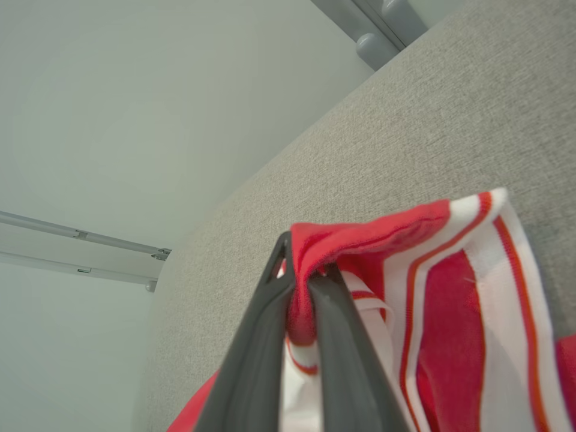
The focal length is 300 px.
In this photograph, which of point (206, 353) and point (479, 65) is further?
point (206, 353)

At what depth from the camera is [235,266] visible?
0.280m

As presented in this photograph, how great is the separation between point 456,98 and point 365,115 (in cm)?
6.6

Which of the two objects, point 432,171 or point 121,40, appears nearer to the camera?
point 432,171

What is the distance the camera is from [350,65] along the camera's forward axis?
0.503m

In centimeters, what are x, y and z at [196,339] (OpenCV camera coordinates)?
(-9.1, 12.4, 29.5)

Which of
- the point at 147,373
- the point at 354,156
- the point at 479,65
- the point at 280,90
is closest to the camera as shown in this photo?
the point at 479,65

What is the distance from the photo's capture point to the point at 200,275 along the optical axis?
0.338 m

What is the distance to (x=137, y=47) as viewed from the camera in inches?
18.28

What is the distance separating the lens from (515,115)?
0.433ft

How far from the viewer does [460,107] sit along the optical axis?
6.13 inches

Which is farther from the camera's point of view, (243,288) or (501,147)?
(243,288)

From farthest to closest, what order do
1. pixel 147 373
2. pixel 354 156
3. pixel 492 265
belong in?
pixel 147 373
pixel 354 156
pixel 492 265

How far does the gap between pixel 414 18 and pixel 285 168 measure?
36.7 centimetres

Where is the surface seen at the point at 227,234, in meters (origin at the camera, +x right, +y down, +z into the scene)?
(-0.065, 0.020, 0.320)

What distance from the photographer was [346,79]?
1.724 ft

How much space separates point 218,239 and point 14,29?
45.0 cm

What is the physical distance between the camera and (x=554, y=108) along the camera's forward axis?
120mm

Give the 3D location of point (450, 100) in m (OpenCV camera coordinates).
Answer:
(0.090, -0.064, 0.162)

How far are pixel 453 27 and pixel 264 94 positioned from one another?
413 mm

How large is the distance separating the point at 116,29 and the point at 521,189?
0.550 metres

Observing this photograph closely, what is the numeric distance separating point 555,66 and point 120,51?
55.5 cm

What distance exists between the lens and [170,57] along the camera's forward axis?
48.4 cm
